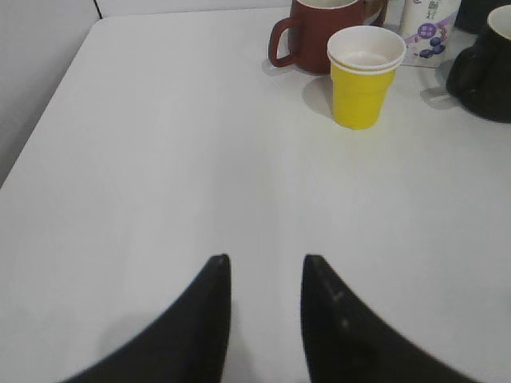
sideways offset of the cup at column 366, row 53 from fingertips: 10.9 cm right
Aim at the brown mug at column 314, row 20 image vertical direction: Up
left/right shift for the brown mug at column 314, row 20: 6.1 cm right
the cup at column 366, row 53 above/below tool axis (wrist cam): 4.7 cm up
